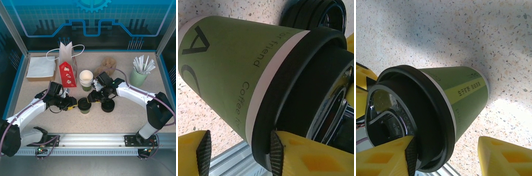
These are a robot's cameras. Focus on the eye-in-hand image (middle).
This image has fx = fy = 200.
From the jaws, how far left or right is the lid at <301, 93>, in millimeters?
The left/right displacement of the lid at <301, 93> relative to the tool tip is 29 mm right.
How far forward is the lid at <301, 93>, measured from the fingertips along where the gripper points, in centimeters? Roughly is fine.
The remaining forward travel before the fingers are even with the lid at <301, 93> is 1 cm.
